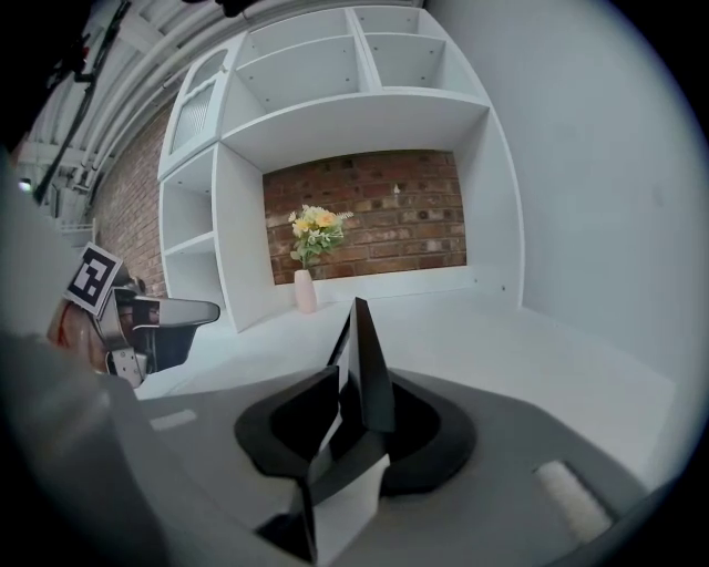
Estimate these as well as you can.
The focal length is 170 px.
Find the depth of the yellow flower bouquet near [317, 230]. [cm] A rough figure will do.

About 38cm.

